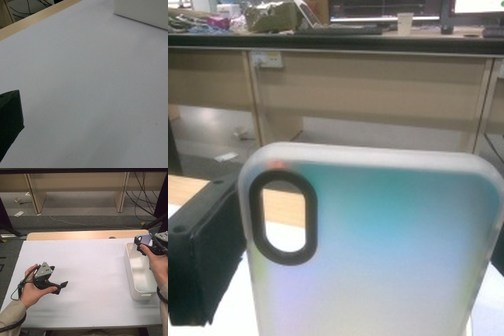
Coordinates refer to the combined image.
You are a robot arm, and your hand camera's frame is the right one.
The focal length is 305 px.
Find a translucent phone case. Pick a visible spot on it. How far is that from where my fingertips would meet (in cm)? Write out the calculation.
Where the fingertips would meet: at (358, 186), depth: about 11.2 cm
Translucent phone case: at (374, 245), depth: about 7.7 cm
Ahead = object depth - fingertip depth = 7.7 - 11.2 = -3.5 cm
Right of the fingertips: about 0.1 cm
Down from the fingertips: about 1.3 cm
Total distance = sqrt(ahead^2 + right^2 + down^2) = sqrt((-3.5)^2 + 0.1^2 + 1.3^2) = 3.7 cm
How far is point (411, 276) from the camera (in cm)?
8.1
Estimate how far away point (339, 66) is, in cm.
150.4
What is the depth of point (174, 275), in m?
0.066
